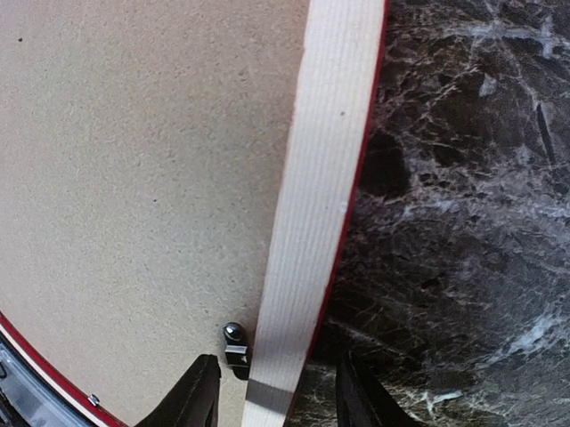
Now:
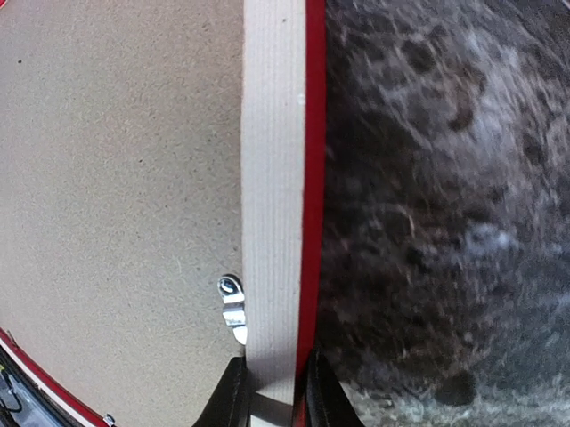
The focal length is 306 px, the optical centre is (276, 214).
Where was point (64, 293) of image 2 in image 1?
[13, 173]
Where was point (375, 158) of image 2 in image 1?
moved
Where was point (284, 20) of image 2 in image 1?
moved
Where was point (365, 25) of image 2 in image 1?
moved
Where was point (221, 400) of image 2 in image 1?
on the gripper
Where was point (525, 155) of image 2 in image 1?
out of view
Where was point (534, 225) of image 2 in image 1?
out of view
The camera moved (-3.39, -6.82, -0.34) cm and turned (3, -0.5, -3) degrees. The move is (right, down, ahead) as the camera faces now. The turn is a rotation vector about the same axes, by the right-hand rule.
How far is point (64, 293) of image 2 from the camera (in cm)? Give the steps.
In image 1: (13, 173)
Lens distortion: too large to triangulate
Depth by eye ≈ 13.6 cm
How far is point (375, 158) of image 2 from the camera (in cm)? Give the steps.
In image 1: it moved, so can't triangulate
Depth by eye ≈ 7.8 cm
